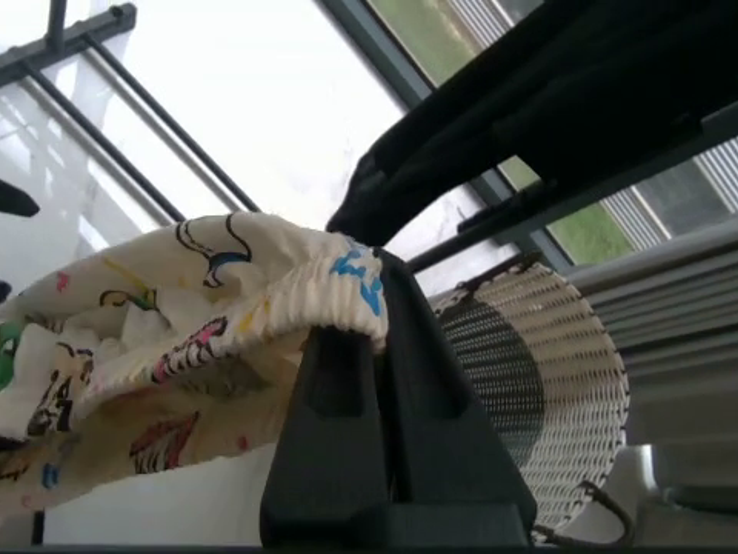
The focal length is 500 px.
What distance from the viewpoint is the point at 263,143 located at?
1.187 metres

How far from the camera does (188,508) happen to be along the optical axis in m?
0.835

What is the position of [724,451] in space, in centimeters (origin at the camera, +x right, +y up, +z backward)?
(102.9, -50.7, -152.5)

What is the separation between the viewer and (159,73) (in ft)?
3.529

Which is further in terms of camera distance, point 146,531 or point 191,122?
point 191,122

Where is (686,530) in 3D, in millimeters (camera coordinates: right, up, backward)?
(944, -757, -1558)

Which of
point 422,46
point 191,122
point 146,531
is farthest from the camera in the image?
point 422,46

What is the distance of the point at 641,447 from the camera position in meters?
1.692

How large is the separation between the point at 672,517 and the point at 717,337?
25.89 inches

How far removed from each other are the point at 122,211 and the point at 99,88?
28.2 centimetres

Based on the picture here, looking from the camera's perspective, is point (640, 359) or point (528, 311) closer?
point (528, 311)

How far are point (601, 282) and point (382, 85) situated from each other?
851mm

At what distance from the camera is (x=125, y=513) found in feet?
2.535

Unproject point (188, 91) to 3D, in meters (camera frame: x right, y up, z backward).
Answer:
(-0.420, 0.431, -1.107)

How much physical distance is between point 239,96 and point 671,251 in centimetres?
111.5

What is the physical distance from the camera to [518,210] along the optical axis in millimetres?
800

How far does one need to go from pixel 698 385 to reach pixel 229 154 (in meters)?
1.370

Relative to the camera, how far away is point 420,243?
1.403m

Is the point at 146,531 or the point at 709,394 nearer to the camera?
the point at 146,531

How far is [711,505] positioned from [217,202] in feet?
5.612

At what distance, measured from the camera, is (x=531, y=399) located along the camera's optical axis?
1.021 meters

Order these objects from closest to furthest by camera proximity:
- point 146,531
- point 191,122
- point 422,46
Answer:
point 146,531 < point 191,122 < point 422,46

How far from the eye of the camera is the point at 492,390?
3.530 ft
